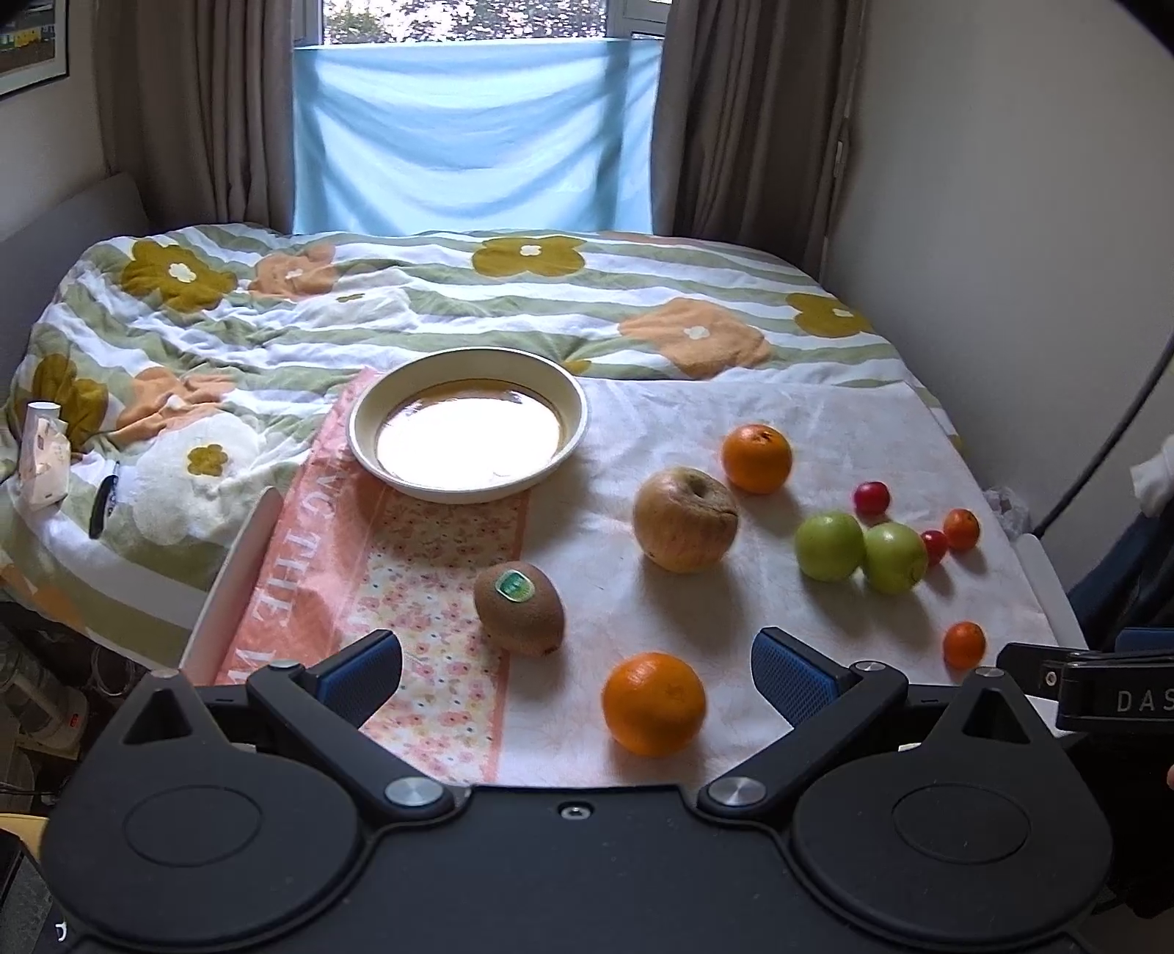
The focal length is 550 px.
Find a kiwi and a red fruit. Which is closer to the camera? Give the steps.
Kiwi: pixel (515, 597), depth ≈ 31.4 cm
Red fruit: pixel (870, 498), depth ≈ 42.0 cm
Compare the depths: 31.4 < 42.0
Closer: kiwi
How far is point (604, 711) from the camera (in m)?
0.275
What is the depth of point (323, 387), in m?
0.842
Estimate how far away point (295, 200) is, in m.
1.382
